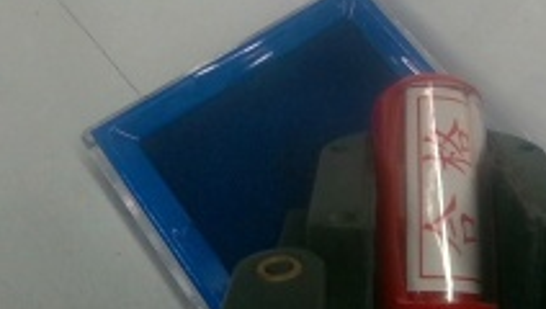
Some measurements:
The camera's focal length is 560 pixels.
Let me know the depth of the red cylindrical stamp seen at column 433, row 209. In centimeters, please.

approx. 8.4 cm

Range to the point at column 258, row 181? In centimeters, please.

approx. 14.2 cm

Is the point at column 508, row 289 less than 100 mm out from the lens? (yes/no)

yes

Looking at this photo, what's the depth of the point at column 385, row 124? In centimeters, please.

approx. 9.6 cm

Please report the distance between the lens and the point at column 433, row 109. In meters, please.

approx. 0.091 m

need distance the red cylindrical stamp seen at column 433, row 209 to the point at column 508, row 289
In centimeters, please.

approx. 1.6 cm

